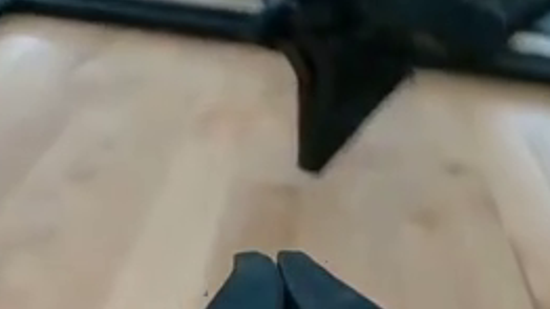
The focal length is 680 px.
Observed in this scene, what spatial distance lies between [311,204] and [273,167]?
0.053 meters

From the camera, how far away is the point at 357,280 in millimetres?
405

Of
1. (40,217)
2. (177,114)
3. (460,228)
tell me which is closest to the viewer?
(40,217)

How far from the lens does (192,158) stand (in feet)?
1.660

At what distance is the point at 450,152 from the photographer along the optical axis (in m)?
0.571

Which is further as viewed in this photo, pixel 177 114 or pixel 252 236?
pixel 177 114

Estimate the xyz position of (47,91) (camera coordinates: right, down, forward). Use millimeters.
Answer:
(-199, -55, 581)

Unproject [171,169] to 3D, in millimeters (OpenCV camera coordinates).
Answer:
(-76, 11, 489)

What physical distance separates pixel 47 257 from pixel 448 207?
0.912 feet

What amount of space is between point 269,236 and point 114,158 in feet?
0.451

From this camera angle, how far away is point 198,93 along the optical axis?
61.5cm

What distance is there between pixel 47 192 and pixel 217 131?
159 millimetres

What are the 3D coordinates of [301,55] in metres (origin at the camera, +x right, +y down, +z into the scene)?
(0.014, -0.057, 0.399)

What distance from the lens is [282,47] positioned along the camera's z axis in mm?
412

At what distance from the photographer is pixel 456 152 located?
572 mm

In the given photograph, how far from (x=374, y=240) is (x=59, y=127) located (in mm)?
259

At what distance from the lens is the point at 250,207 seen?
46.0 centimetres

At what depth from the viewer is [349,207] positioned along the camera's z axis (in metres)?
0.476

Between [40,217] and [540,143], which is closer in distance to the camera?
[40,217]

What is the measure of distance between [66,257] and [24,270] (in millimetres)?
25

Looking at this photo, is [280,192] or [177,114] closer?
[280,192]

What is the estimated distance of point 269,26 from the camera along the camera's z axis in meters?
0.436

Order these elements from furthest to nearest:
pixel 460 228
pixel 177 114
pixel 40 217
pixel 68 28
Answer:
pixel 68 28
pixel 177 114
pixel 460 228
pixel 40 217
